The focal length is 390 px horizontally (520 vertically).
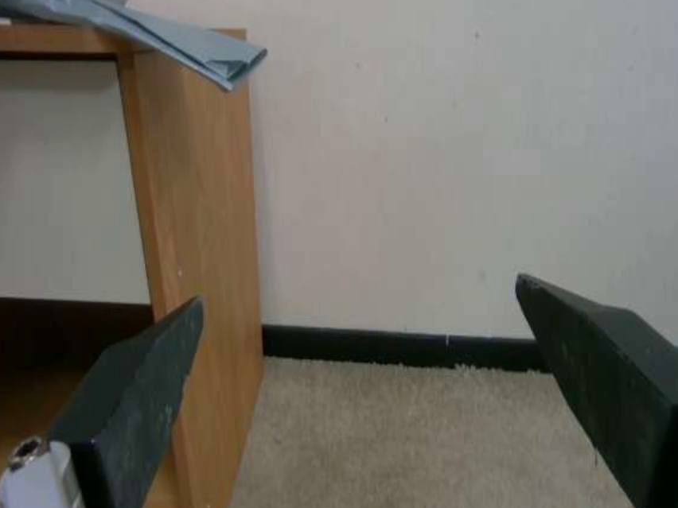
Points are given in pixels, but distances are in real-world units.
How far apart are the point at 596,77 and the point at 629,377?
698 millimetres

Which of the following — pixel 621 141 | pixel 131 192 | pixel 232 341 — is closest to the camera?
pixel 131 192

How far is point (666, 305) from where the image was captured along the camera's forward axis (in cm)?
76.5

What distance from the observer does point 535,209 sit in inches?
27.64

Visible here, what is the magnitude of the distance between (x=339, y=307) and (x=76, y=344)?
46.3 cm

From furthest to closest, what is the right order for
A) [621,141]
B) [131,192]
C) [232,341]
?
[621,141], [232,341], [131,192]

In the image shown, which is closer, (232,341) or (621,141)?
(232,341)

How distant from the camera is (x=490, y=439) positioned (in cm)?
62.9

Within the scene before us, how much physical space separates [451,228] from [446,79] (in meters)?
0.20

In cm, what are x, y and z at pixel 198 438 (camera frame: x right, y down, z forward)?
(-15.1, 14.9, 40.9)

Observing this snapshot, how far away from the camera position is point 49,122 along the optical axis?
0.29 meters

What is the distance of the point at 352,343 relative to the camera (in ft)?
2.46

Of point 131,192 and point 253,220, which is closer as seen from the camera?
point 131,192

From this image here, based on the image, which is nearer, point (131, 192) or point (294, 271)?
point (131, 192)

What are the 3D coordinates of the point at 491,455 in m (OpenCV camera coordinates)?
(0.238, 0.238, 0.605)

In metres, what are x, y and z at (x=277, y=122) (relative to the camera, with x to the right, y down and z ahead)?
(-0.104, -0.165, 0.647)

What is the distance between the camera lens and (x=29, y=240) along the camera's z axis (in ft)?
1.09

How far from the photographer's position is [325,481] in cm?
55.0

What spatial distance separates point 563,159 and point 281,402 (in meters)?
0.58

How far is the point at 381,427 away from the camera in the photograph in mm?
633

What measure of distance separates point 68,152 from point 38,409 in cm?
38.4

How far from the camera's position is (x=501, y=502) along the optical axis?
1.786ft

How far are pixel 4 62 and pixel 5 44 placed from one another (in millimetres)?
21
